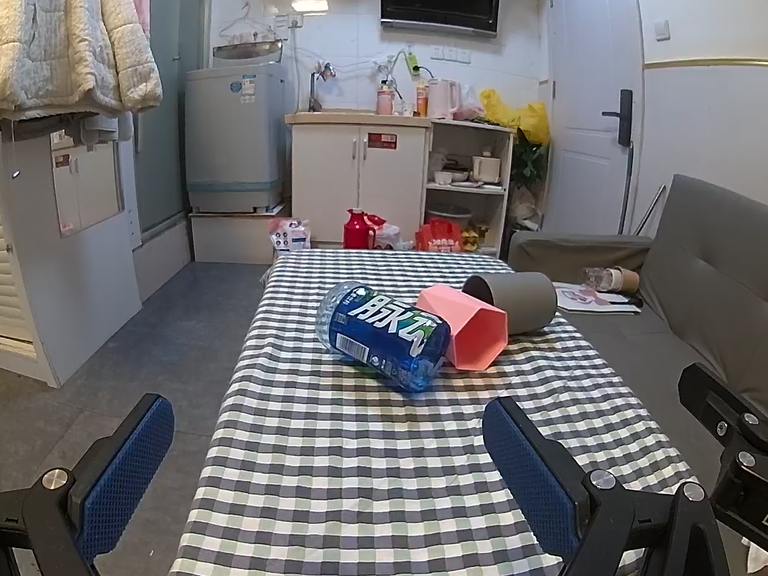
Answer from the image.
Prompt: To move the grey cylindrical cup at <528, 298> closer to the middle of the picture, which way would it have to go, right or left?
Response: Left

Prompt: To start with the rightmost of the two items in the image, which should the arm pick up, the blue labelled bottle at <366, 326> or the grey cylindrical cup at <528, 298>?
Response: The grey cylindrical cup

